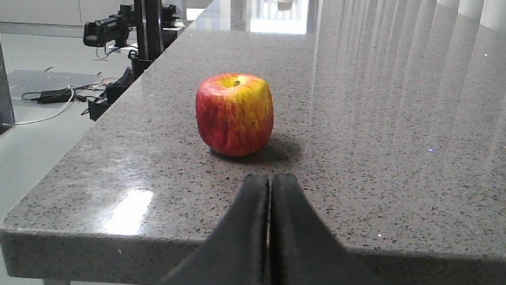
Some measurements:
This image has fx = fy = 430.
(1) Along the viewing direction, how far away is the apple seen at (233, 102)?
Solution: 0.35 m
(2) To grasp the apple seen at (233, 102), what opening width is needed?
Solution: 0.07 m
